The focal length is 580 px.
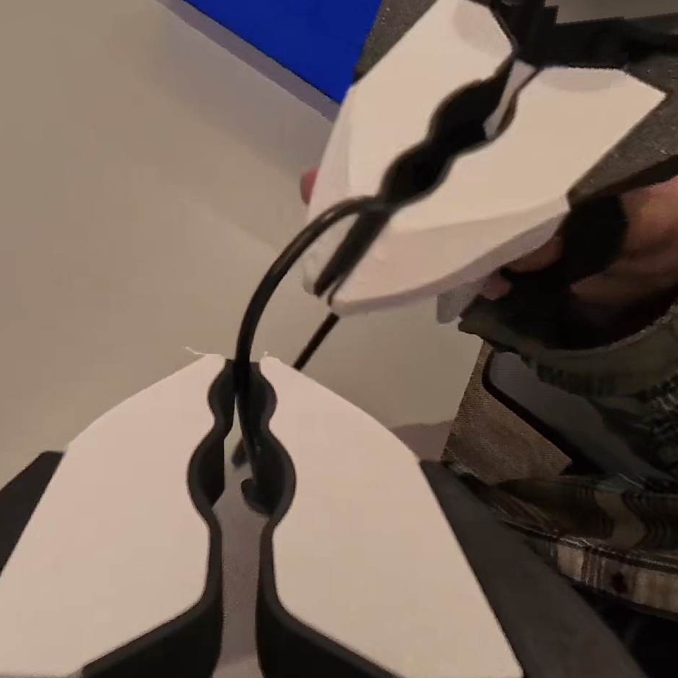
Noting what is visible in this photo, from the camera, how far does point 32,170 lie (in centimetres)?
38.5

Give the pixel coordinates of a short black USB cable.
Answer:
[256, 307]

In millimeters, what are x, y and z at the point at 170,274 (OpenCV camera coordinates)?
(-118, -42, 390)

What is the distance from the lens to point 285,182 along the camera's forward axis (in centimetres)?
49.2

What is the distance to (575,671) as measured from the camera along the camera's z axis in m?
0.07

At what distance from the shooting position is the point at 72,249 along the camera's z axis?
1.198ft

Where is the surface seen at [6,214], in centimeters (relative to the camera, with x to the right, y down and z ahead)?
(-21.5, -7.9, 35.6)

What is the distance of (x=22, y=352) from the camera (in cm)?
31.3

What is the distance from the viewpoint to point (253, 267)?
42.7cm

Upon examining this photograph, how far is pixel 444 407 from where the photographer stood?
0.44 m

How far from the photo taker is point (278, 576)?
7.1 centimetres
